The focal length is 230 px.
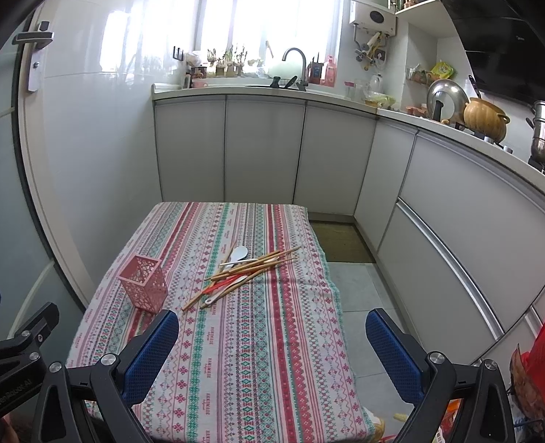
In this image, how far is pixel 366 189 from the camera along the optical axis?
122.4 centimetres

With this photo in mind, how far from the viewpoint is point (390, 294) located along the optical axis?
36.64 inches

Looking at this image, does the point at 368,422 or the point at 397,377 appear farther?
the point at 368,422

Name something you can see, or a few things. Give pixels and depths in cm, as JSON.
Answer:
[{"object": "sink tap", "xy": [304, 66], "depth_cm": 124.2}]

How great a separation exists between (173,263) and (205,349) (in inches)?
10.82

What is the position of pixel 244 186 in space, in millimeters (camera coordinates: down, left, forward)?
(-198, 158, 1262)

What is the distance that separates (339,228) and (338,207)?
0.139 m

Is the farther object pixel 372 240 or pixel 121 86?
pixel 372 240

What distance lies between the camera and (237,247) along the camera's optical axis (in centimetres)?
63.5

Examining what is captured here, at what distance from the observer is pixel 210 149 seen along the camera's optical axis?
3.739 feet

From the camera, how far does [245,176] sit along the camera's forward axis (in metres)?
1.233

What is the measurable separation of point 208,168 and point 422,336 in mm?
1287

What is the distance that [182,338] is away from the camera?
374 mm

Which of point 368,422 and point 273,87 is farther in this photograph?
point 273,87

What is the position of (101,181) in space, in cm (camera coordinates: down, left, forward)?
(-17.2, 63.8, 65.9)

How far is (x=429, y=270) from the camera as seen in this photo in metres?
0.641

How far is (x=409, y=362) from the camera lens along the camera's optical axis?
6.2cm

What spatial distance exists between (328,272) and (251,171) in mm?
803
